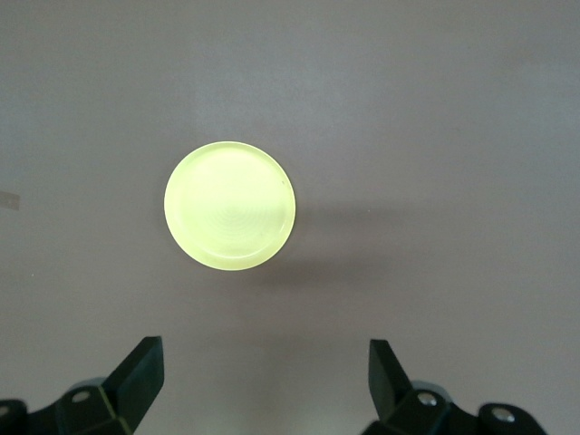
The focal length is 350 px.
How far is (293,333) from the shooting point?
0.552 metres

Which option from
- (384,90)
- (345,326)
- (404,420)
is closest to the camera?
(404,420)

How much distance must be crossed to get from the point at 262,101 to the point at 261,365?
407 millimetres

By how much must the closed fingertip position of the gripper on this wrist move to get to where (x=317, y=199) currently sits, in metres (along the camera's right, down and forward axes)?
(0.048, -0.088, 0.350)

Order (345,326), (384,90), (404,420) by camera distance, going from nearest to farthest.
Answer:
1. (404,420)
2. (384,90)
3. (345,326)

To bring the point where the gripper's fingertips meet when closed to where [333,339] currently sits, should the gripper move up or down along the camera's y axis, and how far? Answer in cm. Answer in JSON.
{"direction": "down", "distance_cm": 13.1}

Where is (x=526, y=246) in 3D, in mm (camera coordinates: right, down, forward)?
(356, 41, 527)

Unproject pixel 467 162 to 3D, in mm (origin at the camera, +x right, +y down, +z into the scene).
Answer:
(253, -81, 504)

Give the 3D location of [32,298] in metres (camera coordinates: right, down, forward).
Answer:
(-0.404, 0.124, 0.540)

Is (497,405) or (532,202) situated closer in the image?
(497,405)

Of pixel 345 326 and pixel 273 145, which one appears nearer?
pixel 273 145

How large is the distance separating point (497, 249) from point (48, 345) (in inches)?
28.24

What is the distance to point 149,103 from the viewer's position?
0.487m

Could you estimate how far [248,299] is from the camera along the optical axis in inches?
21.32

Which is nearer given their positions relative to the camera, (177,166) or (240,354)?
(177,166)

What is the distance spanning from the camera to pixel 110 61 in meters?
0.476

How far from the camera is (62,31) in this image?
0.469 meters

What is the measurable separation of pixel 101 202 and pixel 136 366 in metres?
0.456

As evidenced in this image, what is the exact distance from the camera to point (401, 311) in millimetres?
545

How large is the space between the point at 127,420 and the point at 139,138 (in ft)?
1.475

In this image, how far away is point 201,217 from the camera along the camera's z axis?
513 mm

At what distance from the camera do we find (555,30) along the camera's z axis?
0.472m

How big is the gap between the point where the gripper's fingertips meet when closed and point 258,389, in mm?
463

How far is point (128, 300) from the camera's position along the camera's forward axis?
541 mm

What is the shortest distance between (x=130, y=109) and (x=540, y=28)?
57.3 centimetres

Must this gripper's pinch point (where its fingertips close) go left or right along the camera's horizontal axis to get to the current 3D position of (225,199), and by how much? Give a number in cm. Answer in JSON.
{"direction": "left", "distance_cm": 8.6}

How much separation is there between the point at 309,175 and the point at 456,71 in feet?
0.814
